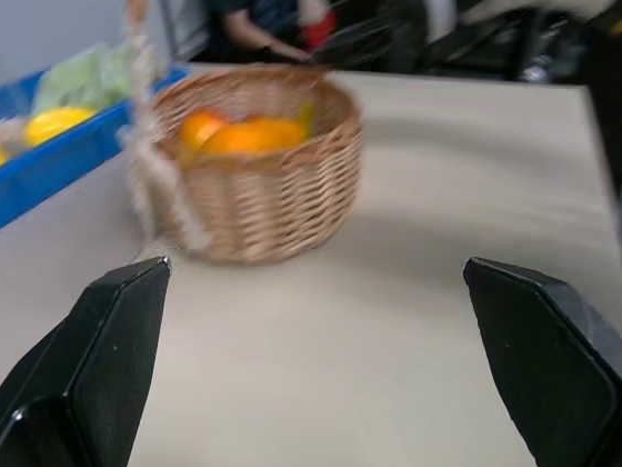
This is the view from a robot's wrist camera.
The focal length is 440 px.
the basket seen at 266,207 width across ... 18.6 centimetres
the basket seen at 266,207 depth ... 33.7 centimetres
